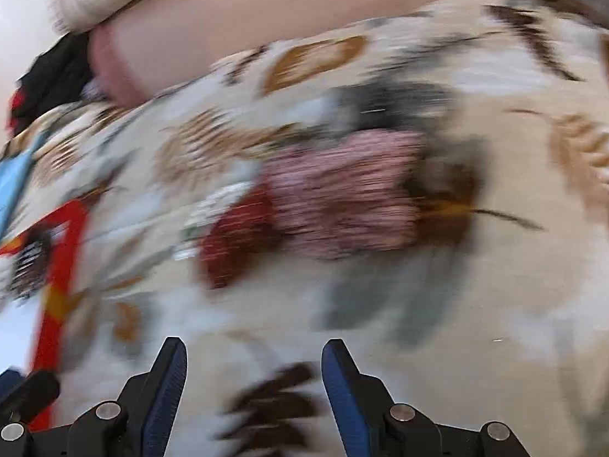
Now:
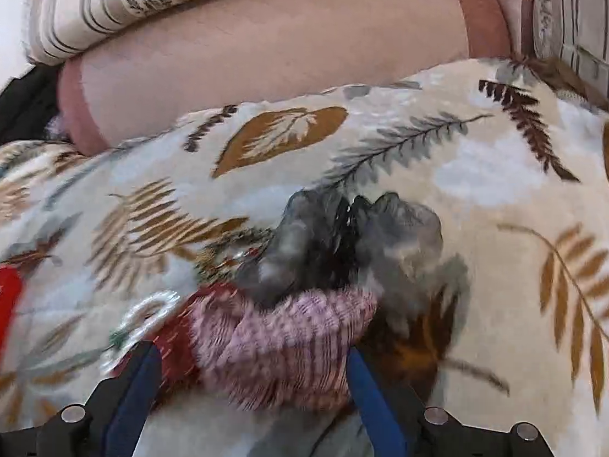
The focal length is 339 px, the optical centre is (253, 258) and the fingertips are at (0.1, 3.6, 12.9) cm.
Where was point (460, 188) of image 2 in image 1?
[475, 86]
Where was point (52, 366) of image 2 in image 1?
[125, 273]
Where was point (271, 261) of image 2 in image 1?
[326, 138]
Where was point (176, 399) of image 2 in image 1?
[253, 267]
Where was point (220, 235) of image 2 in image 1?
[274, 138]
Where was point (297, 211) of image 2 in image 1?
[340, 100]
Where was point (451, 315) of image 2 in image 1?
[476, 175]
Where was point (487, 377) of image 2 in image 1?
[514, 219]
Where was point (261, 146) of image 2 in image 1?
[297, 71]
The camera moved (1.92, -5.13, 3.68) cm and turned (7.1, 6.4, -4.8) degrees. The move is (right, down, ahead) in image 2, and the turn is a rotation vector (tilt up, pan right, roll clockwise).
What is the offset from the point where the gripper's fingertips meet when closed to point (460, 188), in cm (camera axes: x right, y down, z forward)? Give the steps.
Same point in image 1: (475, 86)
Lens distortion: too large to triangulate
Depth by eye ≈ 22.0 cm
Right of the camera ≈ 15.8 cm
Down from the camera ≈ -5.3 cm
From the fingertips = (right, down, depth) - fingertips = (15.8, -5.3, 22.0) - (0.1, 3.6, 12.9) = (15.7, -8.9, 9.1) cm
Between the fingers? no
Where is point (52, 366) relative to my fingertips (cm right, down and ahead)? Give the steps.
Same point in image 1: (125, 273)
Lens distortion: too large to triangulate
Depth by eye ≈ 22.6 cm
Right of the camera ≈ -16.0 cm
Down from the camera ≈ 8.6 cm
From the fingertips = (right, down, depth) - fingertips = (-16.0, 8.6, 22.6) - (0.1, 3.6, 12.9) = (-16.1, 5.0, 9.7) cm
Between the fingers? no
